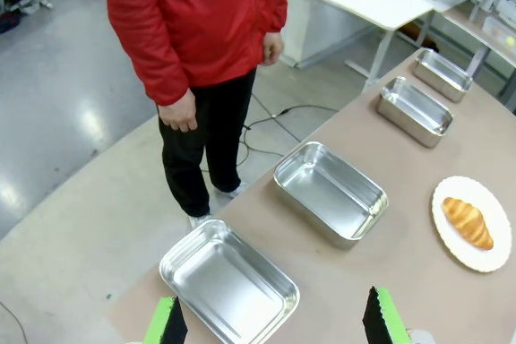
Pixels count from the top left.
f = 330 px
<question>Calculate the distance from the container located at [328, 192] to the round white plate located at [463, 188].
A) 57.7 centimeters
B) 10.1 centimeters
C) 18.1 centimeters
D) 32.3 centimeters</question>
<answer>D)</answer>
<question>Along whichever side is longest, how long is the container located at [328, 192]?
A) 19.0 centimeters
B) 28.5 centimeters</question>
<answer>A)</answer>
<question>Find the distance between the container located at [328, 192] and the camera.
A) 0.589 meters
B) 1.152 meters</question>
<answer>A)</answer>
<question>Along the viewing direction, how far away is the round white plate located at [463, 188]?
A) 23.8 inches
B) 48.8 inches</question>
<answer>A)</answer>
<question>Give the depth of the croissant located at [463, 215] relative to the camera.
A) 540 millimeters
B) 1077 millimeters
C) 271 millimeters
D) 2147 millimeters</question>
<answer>A)</answer>
